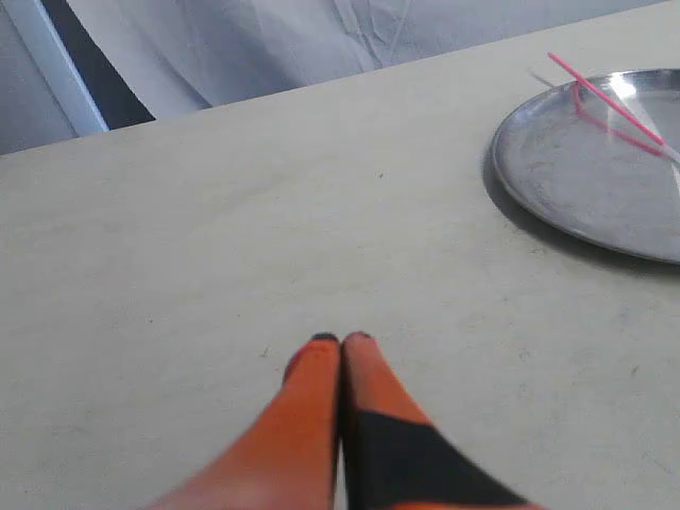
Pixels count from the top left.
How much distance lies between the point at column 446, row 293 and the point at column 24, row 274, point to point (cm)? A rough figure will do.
about 35 cm

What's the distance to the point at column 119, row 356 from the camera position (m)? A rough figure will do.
about 0.35 m

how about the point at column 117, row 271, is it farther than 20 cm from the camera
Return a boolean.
true

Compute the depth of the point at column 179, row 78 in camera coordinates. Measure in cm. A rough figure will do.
about 81 cm

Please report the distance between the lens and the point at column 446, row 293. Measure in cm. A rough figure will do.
about 34 cm

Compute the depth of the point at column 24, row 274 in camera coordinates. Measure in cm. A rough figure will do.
about 44 cm

